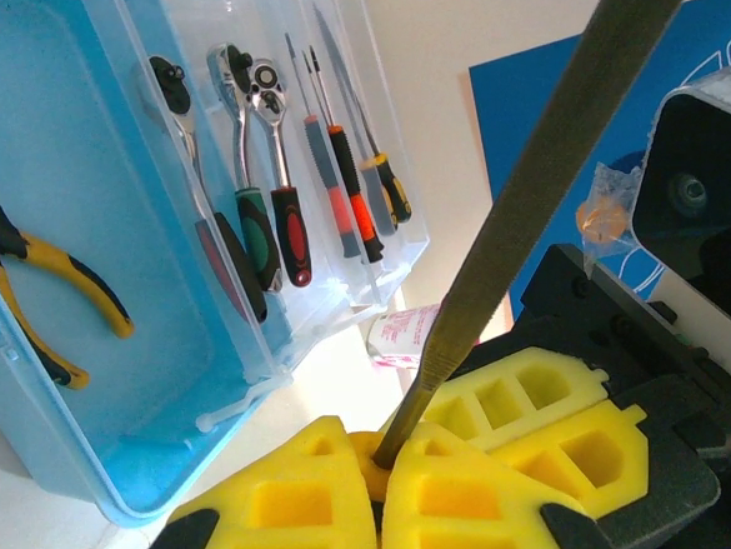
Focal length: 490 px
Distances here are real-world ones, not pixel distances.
Q: Can you estimate how far point (110, 504) is from point (669, 260)? Reply in plain English.
A: Point (669, 260) and point (110, 504) sit about 0.234 m from each other.
Q: Guess how far point (110, 504) is from the lens. Reply in plain English.
A: The estimated depth of point (110, 504) from the camera is 0.215 m.
Q: In this picture, how far from the camera is point (315, 382)? Reply in plain English.
A: The camera is separated from point (315, 382) by 0.479 m.
